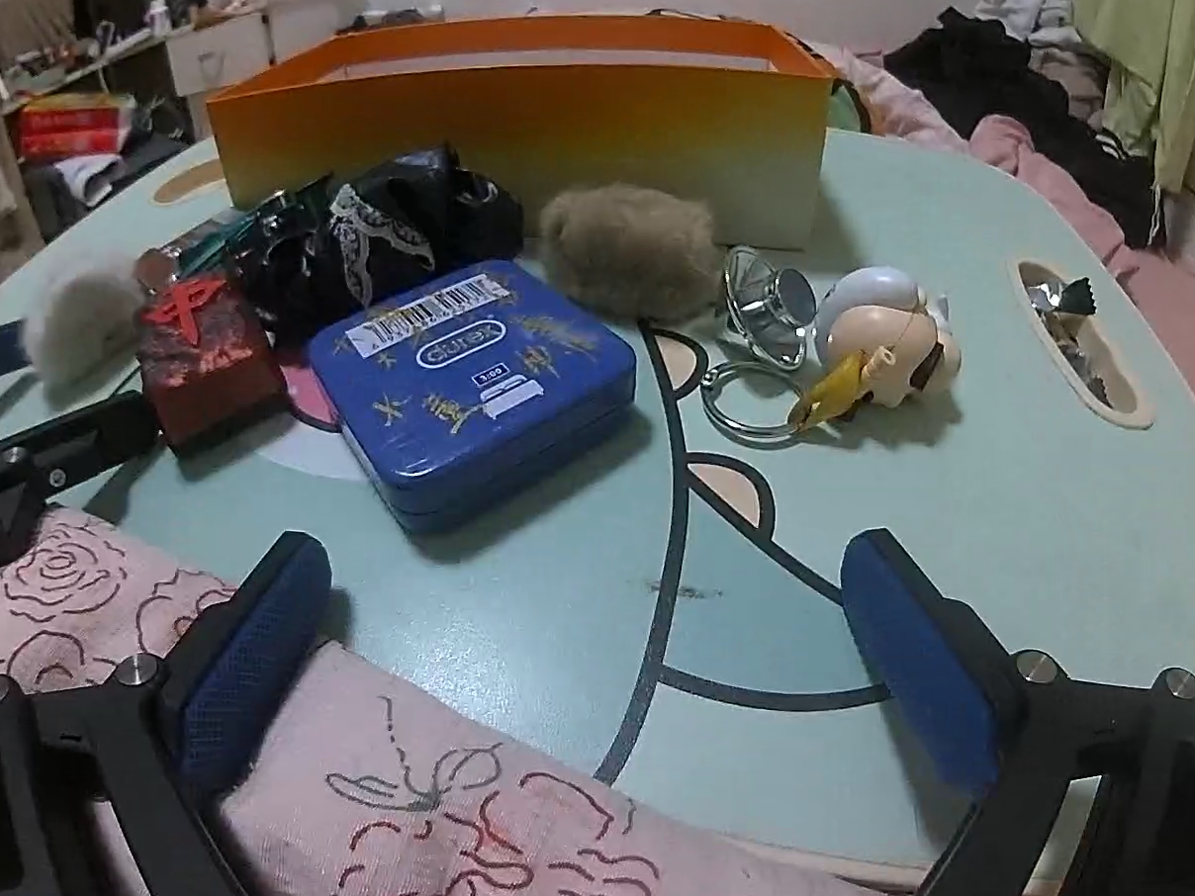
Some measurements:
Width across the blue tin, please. 6.6 cm
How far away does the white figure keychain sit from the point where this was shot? 13.9 cm
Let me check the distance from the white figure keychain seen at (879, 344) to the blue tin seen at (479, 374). 9.8 cm
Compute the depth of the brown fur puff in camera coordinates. 17.3 cm
